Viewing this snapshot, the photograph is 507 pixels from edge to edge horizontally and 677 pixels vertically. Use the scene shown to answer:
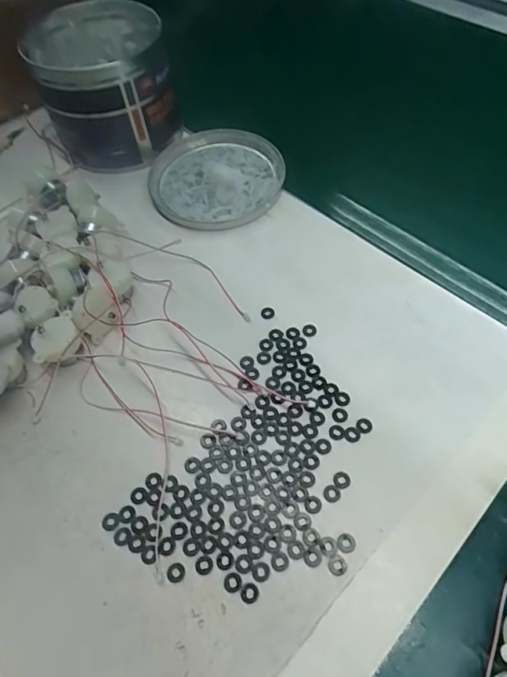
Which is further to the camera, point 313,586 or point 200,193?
point 200,193

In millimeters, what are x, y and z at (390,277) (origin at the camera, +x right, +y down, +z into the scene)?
(113, -50, 366)

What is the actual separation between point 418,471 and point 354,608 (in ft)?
0.290

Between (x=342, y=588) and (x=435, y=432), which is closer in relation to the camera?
(x=342, y=588)

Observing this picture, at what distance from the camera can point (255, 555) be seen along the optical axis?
0.265 meters

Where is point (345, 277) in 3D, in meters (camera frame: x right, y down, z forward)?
(0.076, -0.050, 0.366)

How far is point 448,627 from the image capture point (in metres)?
0.242

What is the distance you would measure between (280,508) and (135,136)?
35.4cm

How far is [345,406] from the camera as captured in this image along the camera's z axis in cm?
31.0

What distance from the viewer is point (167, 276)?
0.371 meters

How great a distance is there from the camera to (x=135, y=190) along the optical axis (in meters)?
0.438

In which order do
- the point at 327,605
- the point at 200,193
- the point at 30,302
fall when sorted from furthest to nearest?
the point at 200,193
the point at 30,302
the point at 327,605

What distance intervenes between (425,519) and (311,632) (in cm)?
9.2

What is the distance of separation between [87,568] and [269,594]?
10.8 cm

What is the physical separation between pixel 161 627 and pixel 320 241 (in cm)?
30.0

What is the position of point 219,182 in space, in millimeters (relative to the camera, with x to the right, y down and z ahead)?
(-33, -150, 432)

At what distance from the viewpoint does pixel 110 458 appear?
0.986 feet

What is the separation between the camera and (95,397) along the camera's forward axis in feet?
1.063

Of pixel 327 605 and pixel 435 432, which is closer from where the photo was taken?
pixel 327 605

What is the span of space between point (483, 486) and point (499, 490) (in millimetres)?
10

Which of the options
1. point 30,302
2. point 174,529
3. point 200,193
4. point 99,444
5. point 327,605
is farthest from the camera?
point 200,193

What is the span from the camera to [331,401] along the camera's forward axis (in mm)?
313

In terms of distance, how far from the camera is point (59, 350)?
1.034 ft
